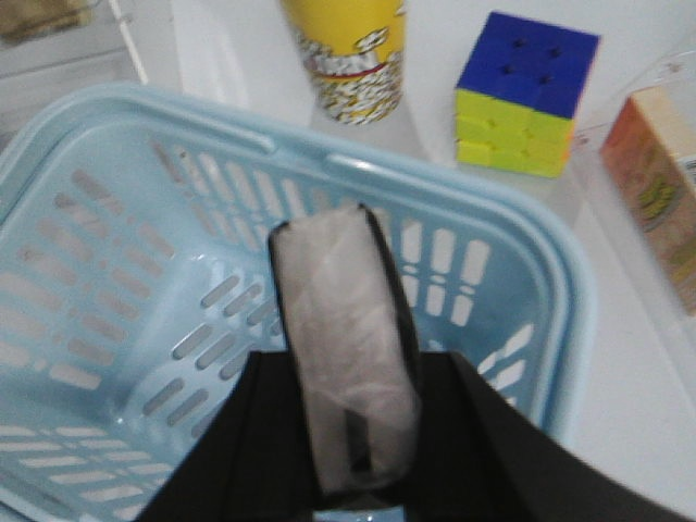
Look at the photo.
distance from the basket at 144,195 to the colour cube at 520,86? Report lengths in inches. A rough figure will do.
11 in
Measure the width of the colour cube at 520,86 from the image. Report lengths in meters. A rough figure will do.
0.09 m
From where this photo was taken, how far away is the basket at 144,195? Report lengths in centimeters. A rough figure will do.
38 cm
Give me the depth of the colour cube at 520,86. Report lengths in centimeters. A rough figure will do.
40 cm
